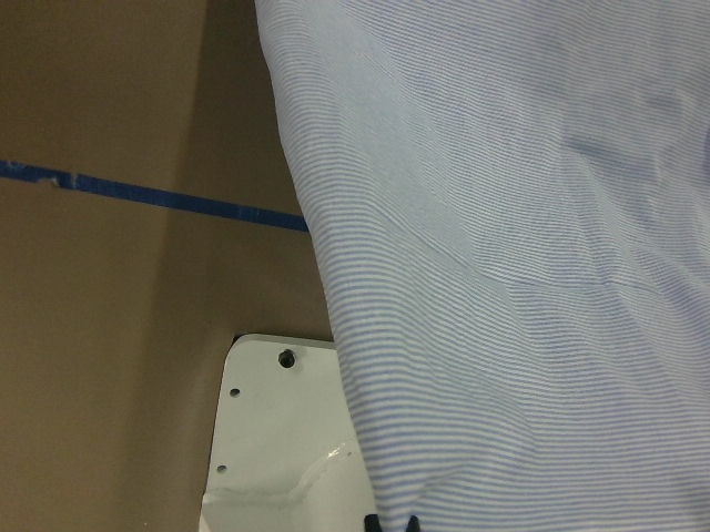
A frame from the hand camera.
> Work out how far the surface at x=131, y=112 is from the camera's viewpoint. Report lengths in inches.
11.4 in
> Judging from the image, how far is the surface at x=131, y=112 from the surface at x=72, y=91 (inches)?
1.2 in
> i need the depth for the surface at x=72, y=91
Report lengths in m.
0.280 m
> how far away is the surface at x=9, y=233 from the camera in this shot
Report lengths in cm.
27.8 cm
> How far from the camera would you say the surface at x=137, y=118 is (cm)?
29.0 cm
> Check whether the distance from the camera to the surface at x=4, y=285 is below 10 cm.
no
